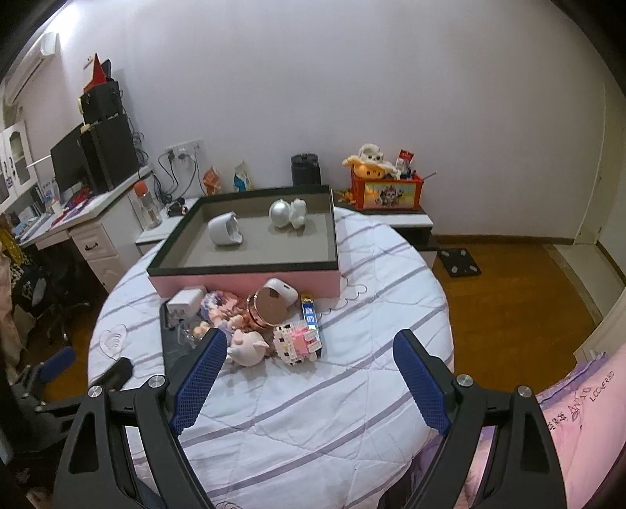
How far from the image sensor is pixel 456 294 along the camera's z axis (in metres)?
1.163

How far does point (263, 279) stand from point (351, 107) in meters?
1.075

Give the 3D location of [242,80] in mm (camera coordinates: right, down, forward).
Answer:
(-315, -899, 866)

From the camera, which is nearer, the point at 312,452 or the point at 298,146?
the point at 312,452

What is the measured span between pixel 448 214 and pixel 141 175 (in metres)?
1.866

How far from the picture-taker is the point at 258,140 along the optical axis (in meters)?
1.084

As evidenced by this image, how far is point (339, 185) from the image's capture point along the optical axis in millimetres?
1254

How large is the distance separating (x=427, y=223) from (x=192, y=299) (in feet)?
3.338

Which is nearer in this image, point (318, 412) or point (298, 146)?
point (318, 412)

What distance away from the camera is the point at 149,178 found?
110.1 cm

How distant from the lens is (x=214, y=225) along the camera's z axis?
0.384 m

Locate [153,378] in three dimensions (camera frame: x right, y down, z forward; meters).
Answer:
(-0.057, 0.040, 0.068)

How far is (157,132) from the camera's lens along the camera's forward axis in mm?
987

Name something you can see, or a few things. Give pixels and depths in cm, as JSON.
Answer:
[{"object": "pink tray box", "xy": [250, 284], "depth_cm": 30.4}, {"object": "round bed", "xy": [351, 392], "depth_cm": 21.5}, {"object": "shiny round tin", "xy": [268, 309], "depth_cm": 25.4}, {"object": "pig toy", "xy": [248, 349], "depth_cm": 22.8}, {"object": "pink block toy", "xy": [299, 341], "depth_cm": 22.8}]

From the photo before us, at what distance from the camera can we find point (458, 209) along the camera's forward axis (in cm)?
132.2

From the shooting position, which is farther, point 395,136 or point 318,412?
point 395,136

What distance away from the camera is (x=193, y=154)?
1.092 m

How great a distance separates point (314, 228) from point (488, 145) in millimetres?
1383
